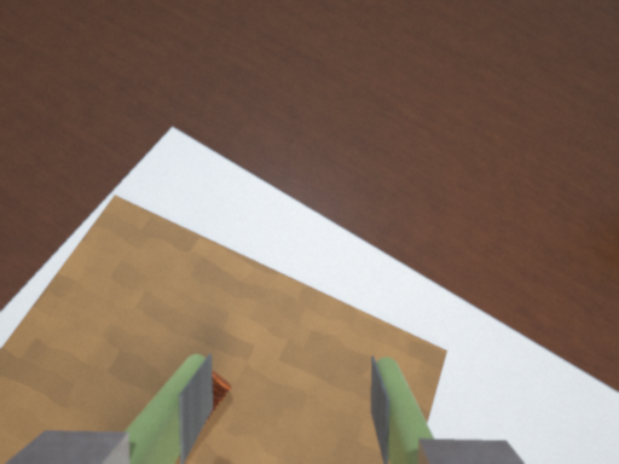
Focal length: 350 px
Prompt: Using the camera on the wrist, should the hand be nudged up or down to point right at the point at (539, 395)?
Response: I'd say down.

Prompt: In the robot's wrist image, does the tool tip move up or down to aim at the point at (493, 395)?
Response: Go down to aim at the point at (493, 395).

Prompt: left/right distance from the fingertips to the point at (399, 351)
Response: 7.3 centimeters to the right to line up with the point at (399, 351).

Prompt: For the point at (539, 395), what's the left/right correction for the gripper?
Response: Estimate: 18.3 centimeters to the right.

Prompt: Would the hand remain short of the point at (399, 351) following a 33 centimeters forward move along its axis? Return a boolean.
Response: False

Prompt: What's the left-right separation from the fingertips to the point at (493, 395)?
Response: About 14.5 centimeters to the right.

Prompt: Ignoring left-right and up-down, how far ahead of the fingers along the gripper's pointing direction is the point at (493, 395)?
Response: Something like 13.0 centimeters.

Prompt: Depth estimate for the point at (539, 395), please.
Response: About 26.9 centimeters from the camera.

